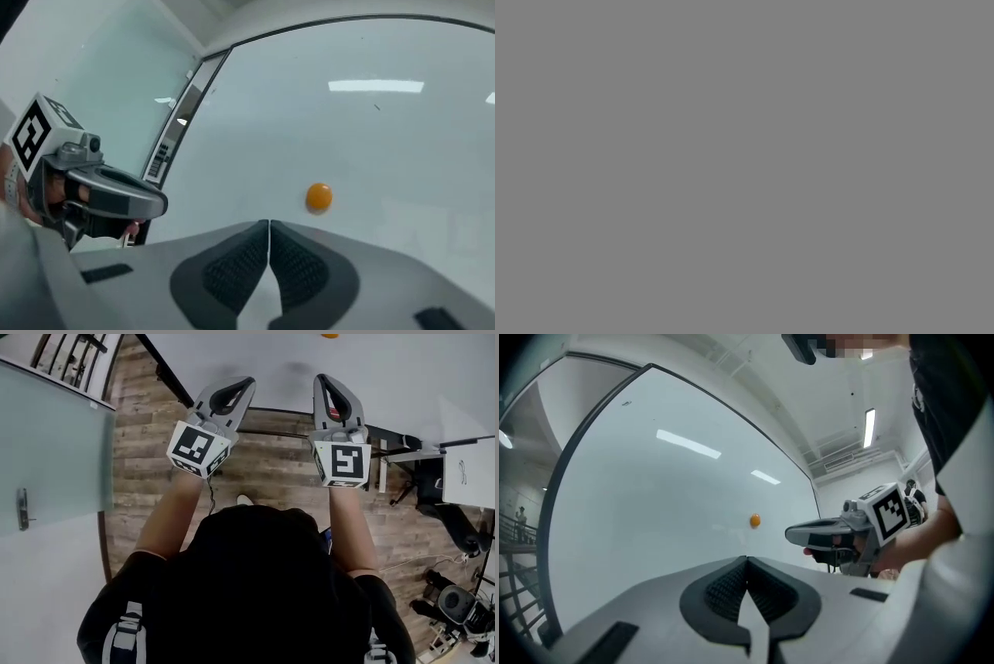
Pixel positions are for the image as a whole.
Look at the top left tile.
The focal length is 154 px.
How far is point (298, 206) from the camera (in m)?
0.184
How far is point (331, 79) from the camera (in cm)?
23.5
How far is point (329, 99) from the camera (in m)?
0.222
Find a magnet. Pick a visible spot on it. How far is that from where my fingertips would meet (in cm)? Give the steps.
Where the fingertips would meet: at (259, 215), depth ≈ 10.7 cm
Magnet: at (320, 198), depth ≈ 17.4 cm
Ahead = object depth - fingertip depth = 17.4 - 10.7 = 6.7 cm
Right of the fingertips ≈ 6.9 cm
Down from the fingertips ≈ 1.3 cm
Straight-line distance = √(ahead² + right² + down²) = √(6.7² + 6.9² + 1.3²) = 9.7 cm
